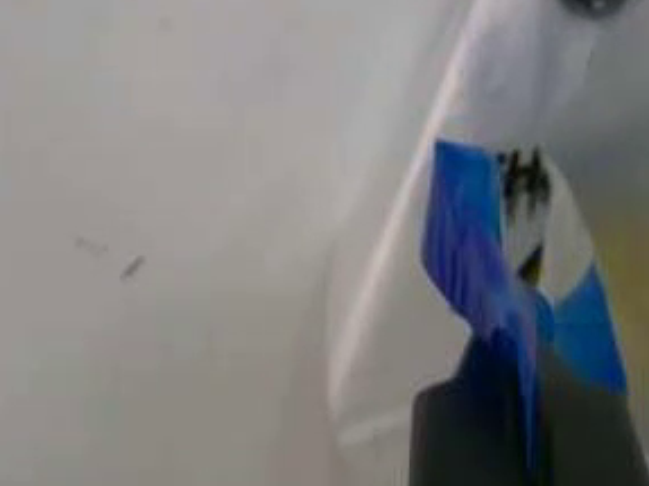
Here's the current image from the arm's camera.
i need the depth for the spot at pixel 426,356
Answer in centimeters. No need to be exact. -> 37
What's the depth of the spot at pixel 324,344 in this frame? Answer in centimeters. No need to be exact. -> 41
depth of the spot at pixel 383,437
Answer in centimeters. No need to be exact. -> 37
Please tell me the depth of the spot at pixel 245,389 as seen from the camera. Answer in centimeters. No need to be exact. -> 41
